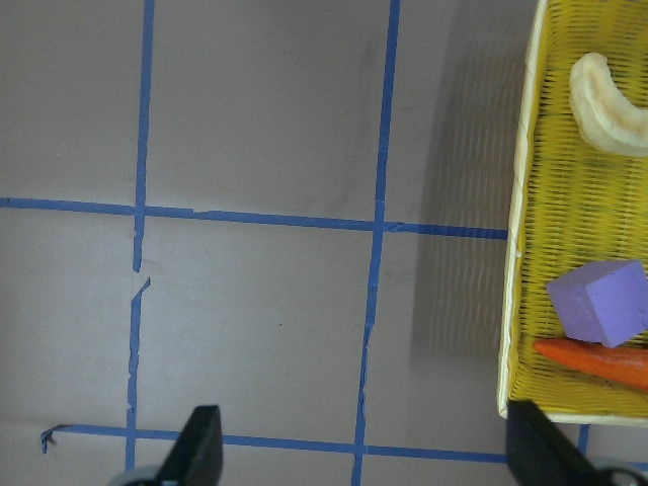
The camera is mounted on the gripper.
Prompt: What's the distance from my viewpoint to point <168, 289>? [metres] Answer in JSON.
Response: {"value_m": 0.484}

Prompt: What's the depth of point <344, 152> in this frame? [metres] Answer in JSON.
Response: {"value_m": 0.470}

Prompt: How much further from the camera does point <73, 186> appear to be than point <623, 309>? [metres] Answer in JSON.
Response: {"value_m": 0.070}

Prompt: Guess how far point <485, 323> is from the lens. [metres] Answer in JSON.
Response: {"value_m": 0.483}

